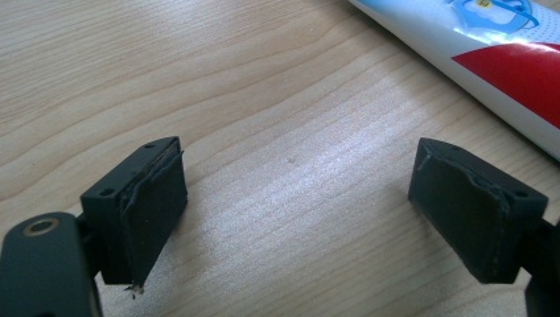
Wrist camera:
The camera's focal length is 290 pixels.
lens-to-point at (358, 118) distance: 11.9 cm
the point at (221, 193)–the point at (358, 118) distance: 6.3 cm
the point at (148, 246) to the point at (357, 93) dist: 9.9 cm
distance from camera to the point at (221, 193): 10.5 cm
